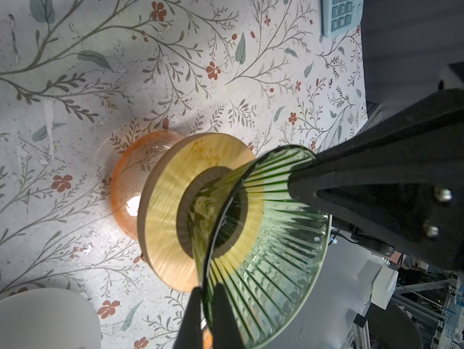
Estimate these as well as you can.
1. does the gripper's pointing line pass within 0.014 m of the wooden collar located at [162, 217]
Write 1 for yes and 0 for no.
0
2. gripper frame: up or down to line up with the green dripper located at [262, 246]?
down
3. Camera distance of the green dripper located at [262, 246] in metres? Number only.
0.160
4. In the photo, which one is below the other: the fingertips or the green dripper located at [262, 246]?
the fingertips
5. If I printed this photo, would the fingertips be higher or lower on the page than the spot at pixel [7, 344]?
higher
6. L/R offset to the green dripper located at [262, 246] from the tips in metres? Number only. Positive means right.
+0.040
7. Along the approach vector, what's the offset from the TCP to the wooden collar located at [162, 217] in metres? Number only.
0.044
